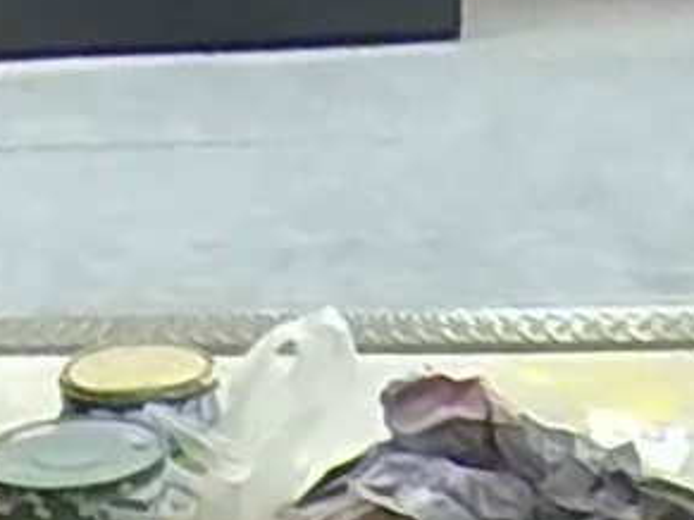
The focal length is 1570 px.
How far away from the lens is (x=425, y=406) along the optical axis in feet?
4.65

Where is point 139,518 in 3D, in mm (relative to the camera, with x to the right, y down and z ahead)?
(-178, 223, 1339)

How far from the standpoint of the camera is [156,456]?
1412 millimetres

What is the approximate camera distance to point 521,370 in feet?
7.43

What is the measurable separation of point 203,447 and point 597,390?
881 millimetres

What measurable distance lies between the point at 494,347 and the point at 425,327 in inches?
4.17

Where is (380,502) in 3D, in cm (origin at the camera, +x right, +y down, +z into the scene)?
(3.0, 21.5, 139.0)

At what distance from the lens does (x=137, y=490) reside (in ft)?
4.44

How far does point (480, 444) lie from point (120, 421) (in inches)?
13.32

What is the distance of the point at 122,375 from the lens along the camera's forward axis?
5.025ft

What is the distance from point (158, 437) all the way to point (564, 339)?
97.5cm

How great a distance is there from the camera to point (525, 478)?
1370 millimetres

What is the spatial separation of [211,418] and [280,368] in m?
0.17

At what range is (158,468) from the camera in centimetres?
140.2

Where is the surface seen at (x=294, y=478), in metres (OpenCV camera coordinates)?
(-0.052, 0.217, 1.557)

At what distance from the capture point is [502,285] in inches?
100.70

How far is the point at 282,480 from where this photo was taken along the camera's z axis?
1.55 metres
